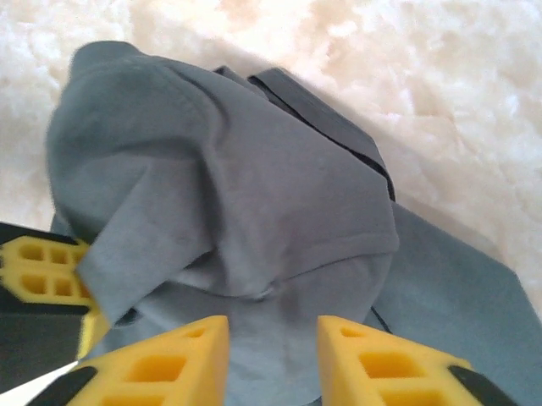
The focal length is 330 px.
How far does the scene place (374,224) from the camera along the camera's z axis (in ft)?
0.64

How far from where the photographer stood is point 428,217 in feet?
0.86

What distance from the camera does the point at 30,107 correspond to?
31.8 cm

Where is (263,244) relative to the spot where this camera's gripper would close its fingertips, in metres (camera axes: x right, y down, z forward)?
(-0.005, -0.015, 0.083)

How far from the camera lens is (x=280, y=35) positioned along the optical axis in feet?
1.01

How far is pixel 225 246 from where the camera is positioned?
6.85 inches

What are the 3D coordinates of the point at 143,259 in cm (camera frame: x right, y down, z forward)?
(-5.8, 2.4, 15.1)

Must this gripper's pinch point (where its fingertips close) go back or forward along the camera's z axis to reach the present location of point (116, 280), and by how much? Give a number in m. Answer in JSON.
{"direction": "forward", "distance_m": 0.054}

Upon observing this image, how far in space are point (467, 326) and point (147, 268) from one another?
0.660 feet

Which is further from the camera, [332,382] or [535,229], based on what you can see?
[535,229]

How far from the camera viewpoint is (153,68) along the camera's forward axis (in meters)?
0.19

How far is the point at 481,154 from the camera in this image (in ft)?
0.88

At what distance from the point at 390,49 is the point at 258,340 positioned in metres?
0.27

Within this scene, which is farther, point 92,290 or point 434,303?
point 434,303

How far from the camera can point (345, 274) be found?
18.5 centimetres

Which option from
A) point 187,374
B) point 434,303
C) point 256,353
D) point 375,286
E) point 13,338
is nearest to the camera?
point 187,374

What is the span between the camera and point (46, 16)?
1.114ft

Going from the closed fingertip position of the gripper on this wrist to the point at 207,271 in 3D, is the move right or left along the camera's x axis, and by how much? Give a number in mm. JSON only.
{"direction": "left", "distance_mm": 33}

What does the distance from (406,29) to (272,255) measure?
0.831ft

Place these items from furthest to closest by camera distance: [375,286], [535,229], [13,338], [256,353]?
1. [535,229]
2. [375,286]
3. [256,353]
4. [13,338]

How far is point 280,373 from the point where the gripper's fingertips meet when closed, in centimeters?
9.1

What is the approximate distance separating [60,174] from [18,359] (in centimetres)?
8.9

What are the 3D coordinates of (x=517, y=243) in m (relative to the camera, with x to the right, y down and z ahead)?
(0.188, 0.028, 0.251)

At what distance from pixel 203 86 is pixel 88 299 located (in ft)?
0.42

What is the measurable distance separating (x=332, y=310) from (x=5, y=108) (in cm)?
35.7

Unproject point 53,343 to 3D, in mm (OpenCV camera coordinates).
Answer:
(-95, 60, 143)

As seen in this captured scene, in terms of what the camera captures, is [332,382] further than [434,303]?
No
